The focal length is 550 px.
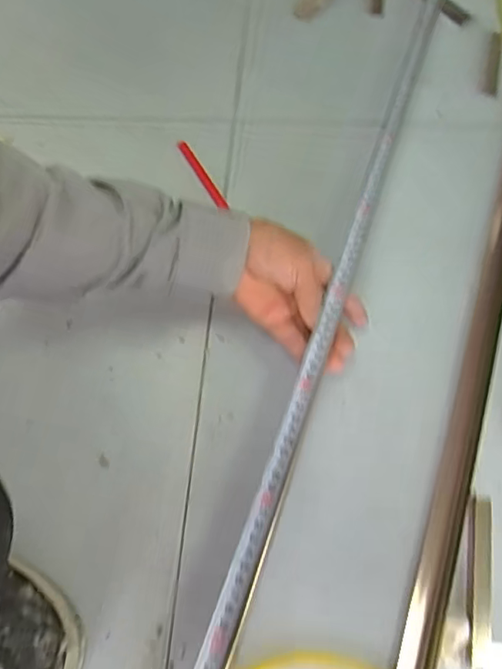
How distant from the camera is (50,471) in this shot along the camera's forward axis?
0.50m

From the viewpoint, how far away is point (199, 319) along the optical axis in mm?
555

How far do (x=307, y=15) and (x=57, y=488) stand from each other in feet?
2.35

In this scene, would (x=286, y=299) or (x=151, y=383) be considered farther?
(x=151, y=383)

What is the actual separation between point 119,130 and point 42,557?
527 mm

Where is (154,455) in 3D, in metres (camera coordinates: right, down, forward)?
(-0.091, 0.114, 0.515)

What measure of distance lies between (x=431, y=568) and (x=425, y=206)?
0.41 meters

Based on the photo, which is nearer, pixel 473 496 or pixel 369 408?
pixel 473 496

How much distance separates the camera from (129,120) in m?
0.71

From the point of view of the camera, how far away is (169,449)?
0.52 m

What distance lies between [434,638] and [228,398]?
0.857ft

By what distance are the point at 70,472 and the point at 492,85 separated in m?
0.67

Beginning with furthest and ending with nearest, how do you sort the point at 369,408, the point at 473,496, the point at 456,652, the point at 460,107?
the point at 460,107 → the point at 369,408 → the point at 473,496 → the point at 456,652

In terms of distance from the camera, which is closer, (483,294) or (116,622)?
(116,622)

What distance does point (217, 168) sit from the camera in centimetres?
73.1

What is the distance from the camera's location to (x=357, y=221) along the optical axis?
53.7 centimetres

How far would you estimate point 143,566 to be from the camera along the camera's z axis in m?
0.46

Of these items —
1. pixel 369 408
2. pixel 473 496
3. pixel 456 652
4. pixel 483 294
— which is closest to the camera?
pixel 456 652

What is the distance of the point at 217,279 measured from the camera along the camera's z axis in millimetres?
472

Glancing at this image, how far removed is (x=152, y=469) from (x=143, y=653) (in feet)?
0.49

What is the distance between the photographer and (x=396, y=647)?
0.43 m

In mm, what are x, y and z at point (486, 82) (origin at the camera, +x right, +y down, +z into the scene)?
(299, -320, 697)

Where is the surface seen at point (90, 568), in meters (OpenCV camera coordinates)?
(-0.135, 0.197, 0.458)
